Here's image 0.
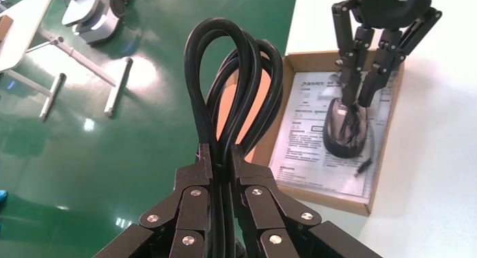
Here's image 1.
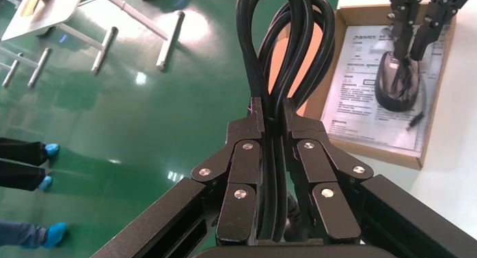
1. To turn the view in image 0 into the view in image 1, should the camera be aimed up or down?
down
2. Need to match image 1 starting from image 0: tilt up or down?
down
